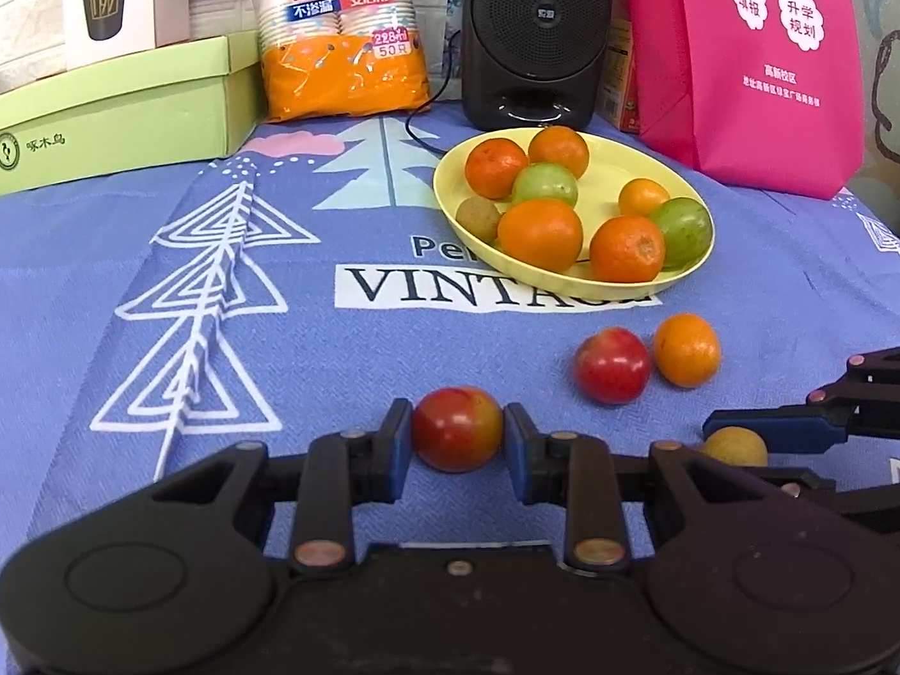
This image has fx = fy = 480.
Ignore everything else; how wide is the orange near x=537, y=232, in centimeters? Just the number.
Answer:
4.4
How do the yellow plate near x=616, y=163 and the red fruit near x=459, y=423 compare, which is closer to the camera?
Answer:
red fruit
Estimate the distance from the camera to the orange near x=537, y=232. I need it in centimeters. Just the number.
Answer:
23.3
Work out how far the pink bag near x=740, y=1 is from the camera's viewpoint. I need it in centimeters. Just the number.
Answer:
31.5
